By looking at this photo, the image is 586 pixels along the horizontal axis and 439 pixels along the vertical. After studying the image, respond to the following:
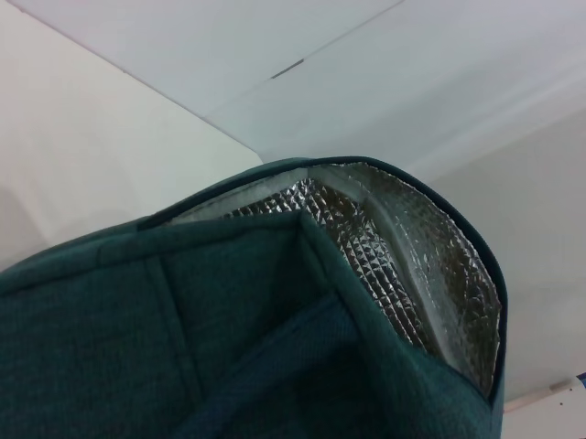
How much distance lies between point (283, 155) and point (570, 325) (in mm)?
1064

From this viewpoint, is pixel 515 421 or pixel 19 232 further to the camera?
pixel 515 421

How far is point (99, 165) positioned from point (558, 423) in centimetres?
153.2

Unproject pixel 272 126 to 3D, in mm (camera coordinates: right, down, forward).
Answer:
(-21, -137, 799)

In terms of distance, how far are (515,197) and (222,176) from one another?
3.616 feet

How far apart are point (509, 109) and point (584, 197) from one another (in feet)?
1.48

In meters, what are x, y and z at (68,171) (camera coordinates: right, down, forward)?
(-0.150, -0.035, 0.386)

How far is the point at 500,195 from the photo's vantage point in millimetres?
1539

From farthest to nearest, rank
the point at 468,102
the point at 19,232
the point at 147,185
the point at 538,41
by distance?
the point at 468,102 → the point at 538,41 → the point at 147,185 → the point at 19,232

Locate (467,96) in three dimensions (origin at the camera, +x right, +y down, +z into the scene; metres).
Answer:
(0.327, -0.228, 1.019)

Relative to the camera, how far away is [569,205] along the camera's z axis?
1499mm

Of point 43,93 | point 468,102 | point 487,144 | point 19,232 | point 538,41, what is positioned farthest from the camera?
point 487,144

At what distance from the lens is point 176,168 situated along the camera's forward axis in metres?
0.55

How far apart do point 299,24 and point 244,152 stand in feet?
0.86

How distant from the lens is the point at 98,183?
0.41 meters

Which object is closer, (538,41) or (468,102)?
(538,41)

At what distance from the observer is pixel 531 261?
1.54 meters

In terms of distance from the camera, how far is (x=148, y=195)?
0.48m

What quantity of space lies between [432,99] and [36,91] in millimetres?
722

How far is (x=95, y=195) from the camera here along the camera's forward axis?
404 millimetres

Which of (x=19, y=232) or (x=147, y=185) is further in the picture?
(x=147, y=185)

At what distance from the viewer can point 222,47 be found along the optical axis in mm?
560

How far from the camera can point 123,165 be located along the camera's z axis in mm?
460
